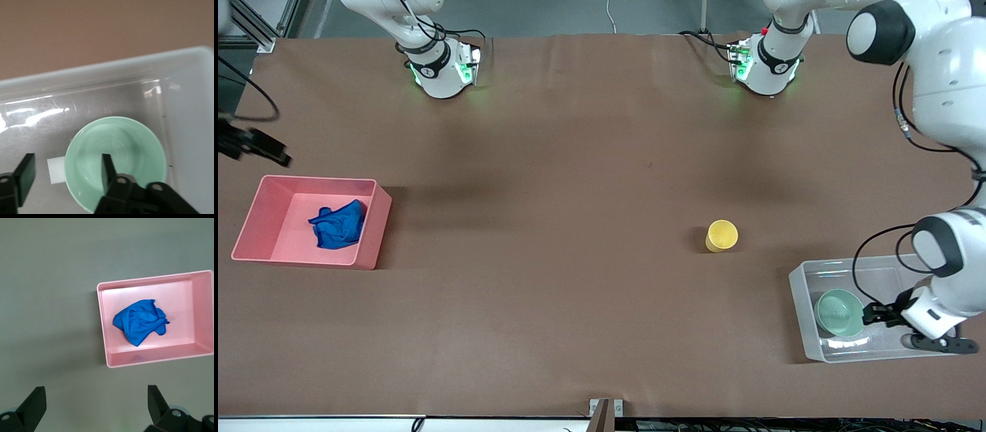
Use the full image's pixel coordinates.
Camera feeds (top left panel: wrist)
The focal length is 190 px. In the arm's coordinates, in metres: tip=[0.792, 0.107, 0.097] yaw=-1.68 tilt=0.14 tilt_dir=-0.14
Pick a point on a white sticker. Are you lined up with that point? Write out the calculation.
White sticker: at (54, 170)
Where the gripper would land: (70, 153)
Gap right in the picture ≈ -0.025 m
Gap up in the picture ≈ -0.033 m
Picture right, in the arm's axes = (cos(yaw), sin(yaw)) = (cos(-1.68), sin(-1.68)) = (-0.109, -0.994)
Picture up, in the arm's axes = (-sin(yaw), cos(yaw)) = (0.994, -0.109)
Move = gap right × picture right + gap up × picture up = -0.025 × (-0.109, -0.994) + (-0.033) × (0.994, -0.109) = (-0.030, 0.028) m
Target = tip + move = (0.792, 0.107) + (-0.030, 0.028) = (0.762, 0.135) m
Distance to move = √((-0.030)² + 0.028²) = 0.041 m
Lined up (within 0.02 m)? 0.041 ≥ 0.02, so no
